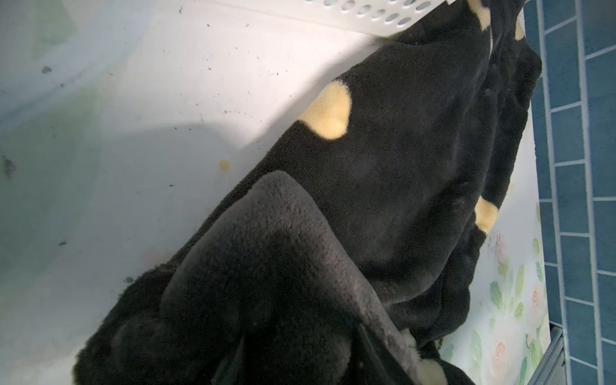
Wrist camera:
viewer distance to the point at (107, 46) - 10 cm
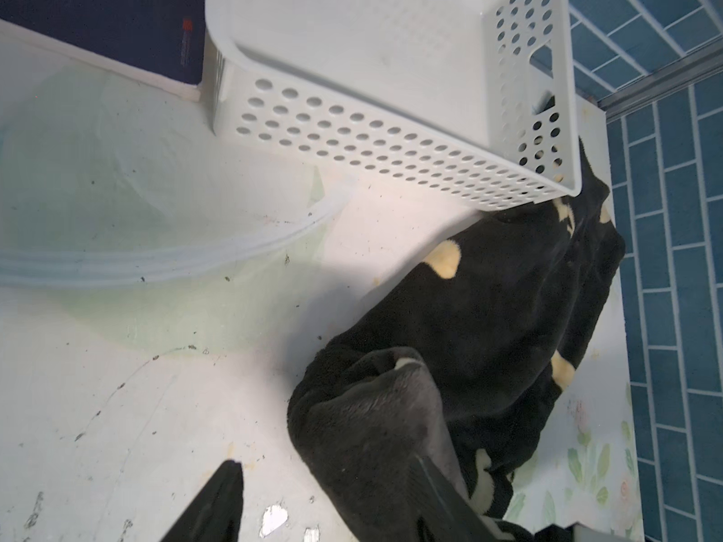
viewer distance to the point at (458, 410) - 27 cm
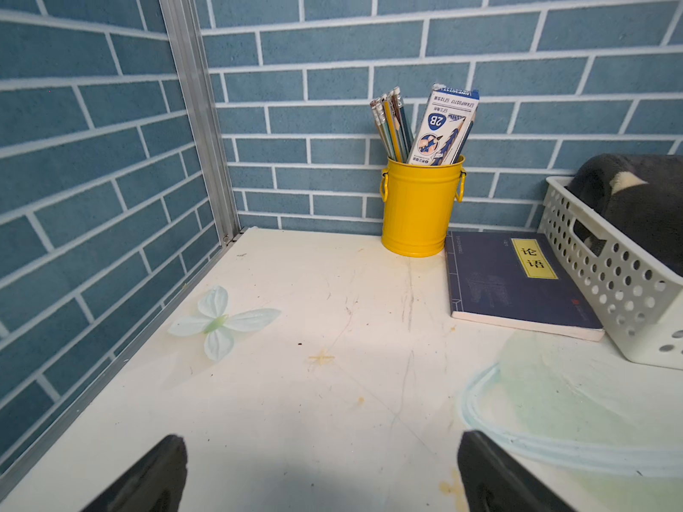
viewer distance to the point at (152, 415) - 22 cm
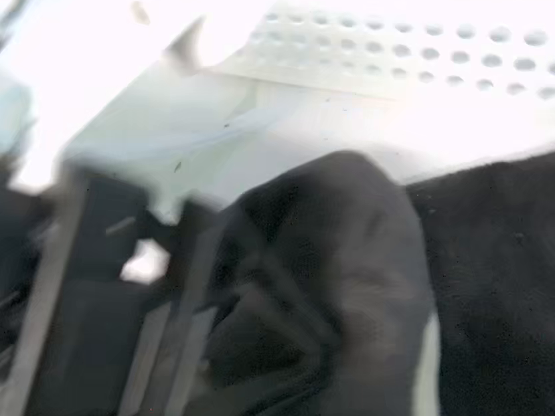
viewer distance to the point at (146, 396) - 9 cm
